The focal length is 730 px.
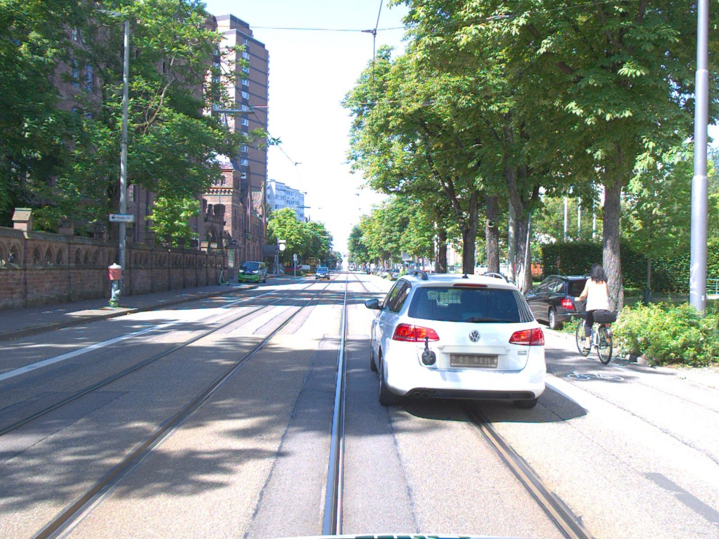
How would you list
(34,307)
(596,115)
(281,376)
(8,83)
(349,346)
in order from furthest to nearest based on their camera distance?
(8,83)
(34,307)
(596,115)
(349,346)
(281,376)

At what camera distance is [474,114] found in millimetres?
25527

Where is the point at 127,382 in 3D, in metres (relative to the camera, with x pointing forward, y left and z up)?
(9.30, 2.95, -1.37)

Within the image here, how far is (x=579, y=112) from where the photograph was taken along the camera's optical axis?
15528 mm

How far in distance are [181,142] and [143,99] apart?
2.86 metres

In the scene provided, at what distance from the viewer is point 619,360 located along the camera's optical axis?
1264 centimetres

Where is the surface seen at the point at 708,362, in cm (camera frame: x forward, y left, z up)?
(1271, -617, -156)

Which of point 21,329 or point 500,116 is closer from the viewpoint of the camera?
point 21,329

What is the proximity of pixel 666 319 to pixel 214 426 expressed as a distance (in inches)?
374

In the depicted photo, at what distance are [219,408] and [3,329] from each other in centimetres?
982

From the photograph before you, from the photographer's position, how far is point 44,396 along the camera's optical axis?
828 centimetres

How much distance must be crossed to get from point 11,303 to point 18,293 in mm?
593

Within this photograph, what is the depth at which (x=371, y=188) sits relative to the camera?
47.1 meters

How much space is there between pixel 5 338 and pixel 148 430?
9917mm

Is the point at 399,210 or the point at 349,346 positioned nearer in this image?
the point at 349,346

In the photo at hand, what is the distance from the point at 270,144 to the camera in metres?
39.5

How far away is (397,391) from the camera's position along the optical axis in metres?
7.09

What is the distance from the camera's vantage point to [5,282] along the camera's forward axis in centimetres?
2062

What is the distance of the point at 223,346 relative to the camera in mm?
13486

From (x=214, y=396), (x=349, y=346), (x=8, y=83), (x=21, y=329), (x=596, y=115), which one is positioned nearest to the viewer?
(x=214, y=396)

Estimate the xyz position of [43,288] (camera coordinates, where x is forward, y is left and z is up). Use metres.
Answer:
(23.23, 10.00, -0.58)

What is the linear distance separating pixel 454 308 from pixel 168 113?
110 feet
